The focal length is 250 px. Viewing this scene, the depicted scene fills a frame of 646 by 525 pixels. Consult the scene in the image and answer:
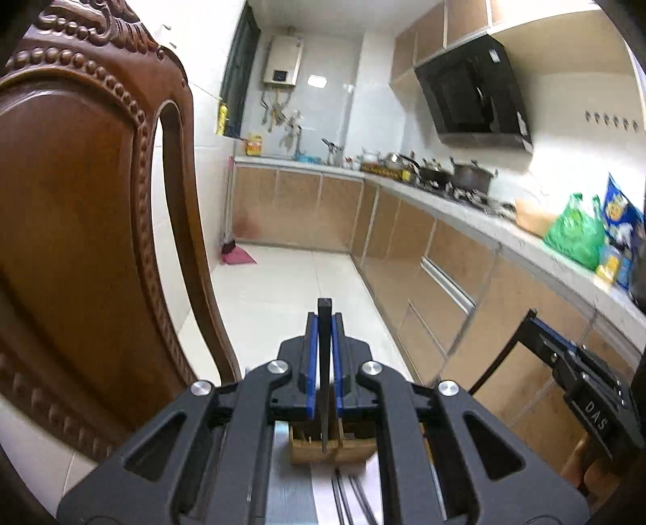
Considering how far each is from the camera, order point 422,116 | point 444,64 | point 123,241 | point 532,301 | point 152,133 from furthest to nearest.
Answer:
1. point 422,116
2. point 444,64
3. point 532,301
4. point 152,133
5. point 123,241

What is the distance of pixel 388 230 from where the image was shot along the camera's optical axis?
1.555m

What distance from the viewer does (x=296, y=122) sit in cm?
226.4

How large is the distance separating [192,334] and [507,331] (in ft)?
4.444

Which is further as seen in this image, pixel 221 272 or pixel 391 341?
pixel 221 272

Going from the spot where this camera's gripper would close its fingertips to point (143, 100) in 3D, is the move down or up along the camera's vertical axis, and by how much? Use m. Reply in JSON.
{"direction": "up", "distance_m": 0.178}

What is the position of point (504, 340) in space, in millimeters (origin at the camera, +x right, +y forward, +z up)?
(547, 571, -255)

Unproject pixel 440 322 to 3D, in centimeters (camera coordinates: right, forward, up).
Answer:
(47.6, 90.7, -27.1)

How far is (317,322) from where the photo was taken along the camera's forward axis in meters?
0.114

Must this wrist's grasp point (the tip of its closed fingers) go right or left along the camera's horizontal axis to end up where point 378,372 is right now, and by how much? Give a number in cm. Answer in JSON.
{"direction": "right", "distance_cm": 1.9}

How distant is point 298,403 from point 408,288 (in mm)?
1239

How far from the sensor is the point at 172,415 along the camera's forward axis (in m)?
0.053

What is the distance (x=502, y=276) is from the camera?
2.037 feet

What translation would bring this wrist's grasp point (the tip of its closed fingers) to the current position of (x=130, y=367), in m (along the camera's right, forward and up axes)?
(-0.152, 0.006, -0.053)

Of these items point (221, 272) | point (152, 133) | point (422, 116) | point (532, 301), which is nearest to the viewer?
point (152, 133)

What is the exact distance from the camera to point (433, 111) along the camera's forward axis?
5.042ft

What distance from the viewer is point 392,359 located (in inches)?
45.93

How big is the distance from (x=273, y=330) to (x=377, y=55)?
2514mm

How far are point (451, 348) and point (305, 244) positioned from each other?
170.6 centimetres

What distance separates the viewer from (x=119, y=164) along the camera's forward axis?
5.45 inches

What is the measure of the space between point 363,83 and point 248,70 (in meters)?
1.150

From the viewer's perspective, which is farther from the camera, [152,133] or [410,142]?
[410,142]

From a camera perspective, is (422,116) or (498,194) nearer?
(498,194)

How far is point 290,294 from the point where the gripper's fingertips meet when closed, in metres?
1.513

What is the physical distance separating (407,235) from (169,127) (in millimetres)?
1238

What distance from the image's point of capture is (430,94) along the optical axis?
1439 mm

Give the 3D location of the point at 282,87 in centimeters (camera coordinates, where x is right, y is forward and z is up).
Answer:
(-41.9, 208.8, 172.5)
